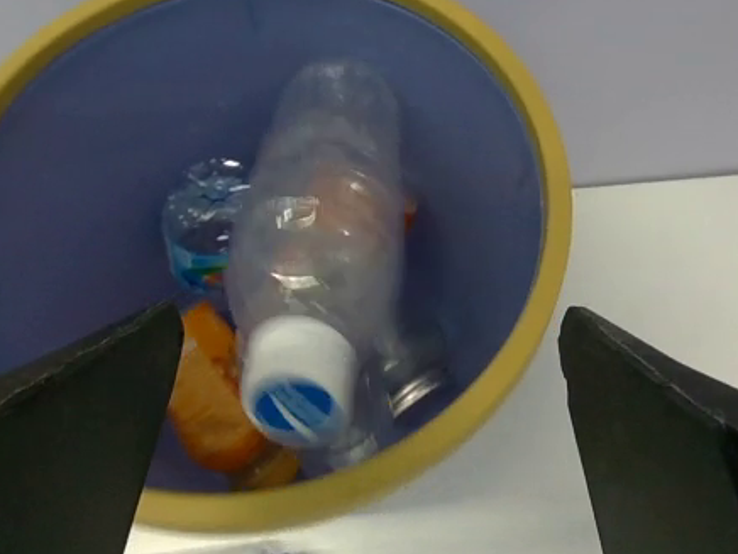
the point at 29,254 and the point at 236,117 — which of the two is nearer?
the point at 29,254

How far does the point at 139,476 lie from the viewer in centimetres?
13.3

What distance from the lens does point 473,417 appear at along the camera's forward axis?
0.215 metres

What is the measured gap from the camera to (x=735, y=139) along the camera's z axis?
1.672ft

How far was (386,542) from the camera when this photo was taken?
453 millimetres

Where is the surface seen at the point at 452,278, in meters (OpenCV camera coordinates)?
(0.048, 0.001, 0.382)

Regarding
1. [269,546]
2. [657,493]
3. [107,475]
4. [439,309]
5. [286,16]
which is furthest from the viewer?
[269,546]

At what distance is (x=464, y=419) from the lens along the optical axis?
215 mm

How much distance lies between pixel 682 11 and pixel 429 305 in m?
0.234

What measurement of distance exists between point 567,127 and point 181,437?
338 mm

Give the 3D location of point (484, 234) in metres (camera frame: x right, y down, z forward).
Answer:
(0.058, -0.021, 0.331)

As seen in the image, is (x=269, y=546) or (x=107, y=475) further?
(x=269, y=546)

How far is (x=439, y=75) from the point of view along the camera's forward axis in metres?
0.309

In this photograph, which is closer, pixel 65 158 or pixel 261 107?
pixel 65 158

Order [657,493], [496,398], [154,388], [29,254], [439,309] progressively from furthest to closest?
[439,309], [29,254], [496,398], [154,388], [657,493]

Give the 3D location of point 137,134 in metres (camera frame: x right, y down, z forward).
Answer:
(-0.117, -0.072, 0.337)

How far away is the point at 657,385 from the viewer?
0.096 metres

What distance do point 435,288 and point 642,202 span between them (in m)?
0.258

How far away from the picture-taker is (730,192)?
0.556m

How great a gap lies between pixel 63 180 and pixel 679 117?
0.416 m

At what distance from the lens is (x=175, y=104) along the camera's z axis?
33.9 cm

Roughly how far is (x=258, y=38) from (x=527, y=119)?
0.474 ft

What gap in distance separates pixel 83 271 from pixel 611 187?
1.399 feet
